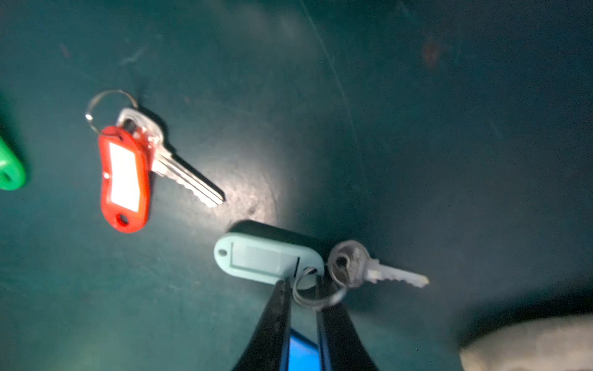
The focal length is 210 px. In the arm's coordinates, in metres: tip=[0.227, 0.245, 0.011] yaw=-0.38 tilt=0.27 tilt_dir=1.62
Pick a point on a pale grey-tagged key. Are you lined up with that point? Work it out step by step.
Pale grey-tagged key: at (266, 259)
Going straight down, the gripper lands at: (305, 300)
Offset right in the picture ≈ -0.018 m
Offset up in the picture ≈ 0.018 m
Picture right, in the arm's axes = (cos(yaw), sin(yaw)) = (cos(-0.38), sin(-0.38)) = (0.929, -0.371)
Picture up, in the arm's axes = (-sin(yaw), cos(yaw)) = (0.371, 0.929)
Move = offset right × picture right + offset up × picture up = -0.018 × (0.929, -0.371) + 0.018 × (0.371, 0.929) = (-0.010, 0.023) m
New position = tip + move = (0.227, 0.245) + (-0.010, 0.023) = (0.217, 0.268) m
Distance to move = √((-0.010)² + 0.023²) = 0.025 m
Lined up (within 0.02 m)? 0.025 ≥ 0.02, so no
